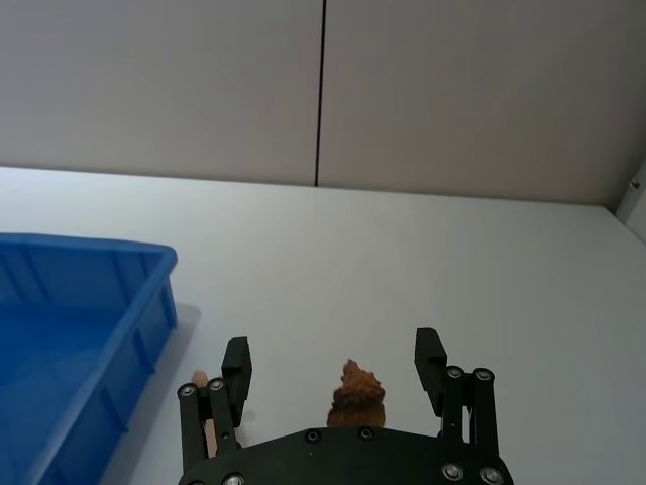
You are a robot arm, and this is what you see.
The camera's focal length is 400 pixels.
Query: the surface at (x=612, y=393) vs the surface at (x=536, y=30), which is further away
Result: The surface at (x=536, y=30), I'd say.
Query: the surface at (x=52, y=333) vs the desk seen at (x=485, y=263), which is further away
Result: The desk seen at (x=485, y=263), I'd say.
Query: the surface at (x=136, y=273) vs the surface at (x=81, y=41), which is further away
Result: The surface at (x=81, y=41), I'd say.
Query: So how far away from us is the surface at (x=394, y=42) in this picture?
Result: Somewhere near 460 millimeters.
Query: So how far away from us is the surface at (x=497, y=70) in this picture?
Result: Around 468 millimeters.
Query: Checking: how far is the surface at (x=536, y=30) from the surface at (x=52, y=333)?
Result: 573 millimeters or so.
